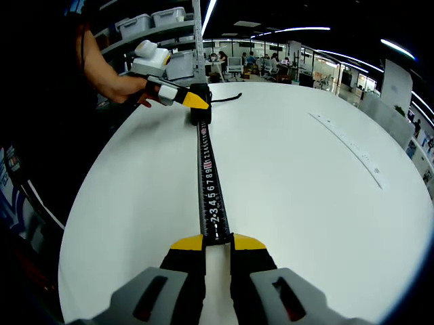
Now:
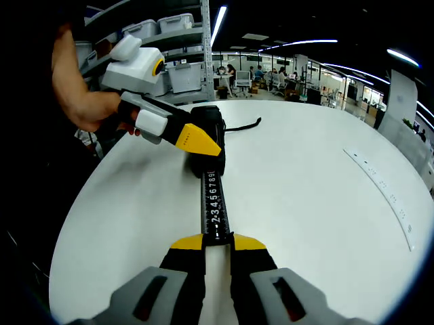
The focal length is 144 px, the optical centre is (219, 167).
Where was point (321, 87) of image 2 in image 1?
[314, 72]
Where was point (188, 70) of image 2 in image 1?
[181, 59]
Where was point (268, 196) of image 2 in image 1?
[238, 131]
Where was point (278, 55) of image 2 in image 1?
[270, 41]
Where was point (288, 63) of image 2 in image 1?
[281, 49]
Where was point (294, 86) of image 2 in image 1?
[286, 71]
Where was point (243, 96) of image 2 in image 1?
[235, 81]
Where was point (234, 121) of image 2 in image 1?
[220, 96]
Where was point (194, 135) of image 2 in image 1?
[193, 97]
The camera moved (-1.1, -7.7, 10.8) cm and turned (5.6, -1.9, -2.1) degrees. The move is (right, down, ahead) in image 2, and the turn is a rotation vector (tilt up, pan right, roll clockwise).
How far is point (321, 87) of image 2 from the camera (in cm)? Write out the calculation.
In image 1: (314, 72)
Lens distortion: too large to triangulate
Depth ~ 367.9 cm
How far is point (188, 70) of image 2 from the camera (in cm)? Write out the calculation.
In image 1: (181, 59)
Lens distortion: too large to triangulate
Depth ~ 100.4 cm
